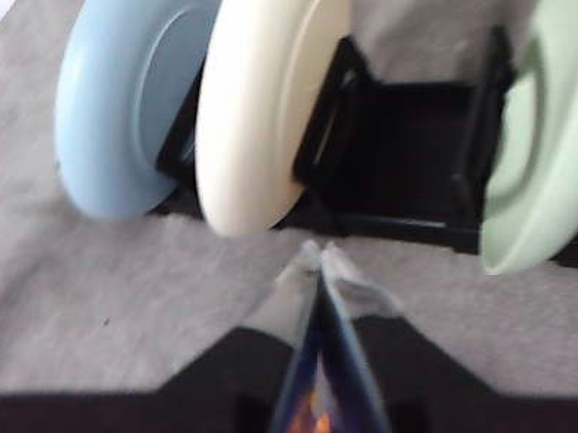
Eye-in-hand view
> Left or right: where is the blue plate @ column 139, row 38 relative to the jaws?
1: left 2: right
1: left
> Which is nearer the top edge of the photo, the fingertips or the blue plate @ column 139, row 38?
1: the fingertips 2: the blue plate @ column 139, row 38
2: the blue plate @ column 139, row 38
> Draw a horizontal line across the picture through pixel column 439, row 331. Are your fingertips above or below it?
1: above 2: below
1: above
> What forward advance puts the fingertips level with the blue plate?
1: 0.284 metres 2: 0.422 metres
1: 0.284 metres
